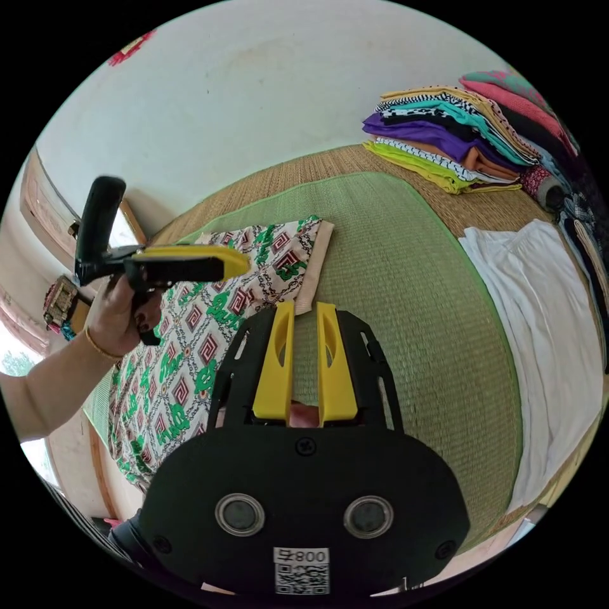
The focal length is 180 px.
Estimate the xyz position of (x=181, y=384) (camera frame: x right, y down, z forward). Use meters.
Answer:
(-0.188, 0.113, 0.215)

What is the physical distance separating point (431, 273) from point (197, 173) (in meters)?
0.811

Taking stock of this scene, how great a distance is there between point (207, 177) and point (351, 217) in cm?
63.9

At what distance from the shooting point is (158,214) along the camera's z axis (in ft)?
1.958

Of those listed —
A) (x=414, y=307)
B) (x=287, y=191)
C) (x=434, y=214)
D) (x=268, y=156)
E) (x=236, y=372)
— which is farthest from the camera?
(x=268, y=156)

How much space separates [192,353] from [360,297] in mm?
253

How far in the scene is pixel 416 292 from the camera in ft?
0.576

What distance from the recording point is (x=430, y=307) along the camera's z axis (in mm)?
163

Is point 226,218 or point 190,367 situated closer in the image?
point 190,367

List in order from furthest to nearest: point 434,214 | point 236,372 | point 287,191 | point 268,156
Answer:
1. point 268,156
2. point 287,191
3. point 434,214
4. point 236,372

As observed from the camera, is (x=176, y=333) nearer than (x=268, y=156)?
Yes

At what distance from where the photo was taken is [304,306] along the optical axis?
0.679ft

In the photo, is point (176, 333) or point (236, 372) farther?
point (176, 333)

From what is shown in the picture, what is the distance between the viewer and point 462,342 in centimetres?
13.5

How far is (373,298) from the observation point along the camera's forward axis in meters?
0.188

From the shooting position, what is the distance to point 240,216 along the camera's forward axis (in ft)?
1.275

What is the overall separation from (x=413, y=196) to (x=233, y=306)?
0.365 m

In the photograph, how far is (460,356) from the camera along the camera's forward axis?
13.0 cm

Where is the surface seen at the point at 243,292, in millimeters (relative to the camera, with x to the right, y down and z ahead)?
(-93, -24, 251)

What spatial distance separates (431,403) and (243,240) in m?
0.374

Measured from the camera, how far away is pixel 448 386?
0.404 ft

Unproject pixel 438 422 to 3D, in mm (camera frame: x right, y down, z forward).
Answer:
(117, 100, 112)

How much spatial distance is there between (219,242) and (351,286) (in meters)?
0.309
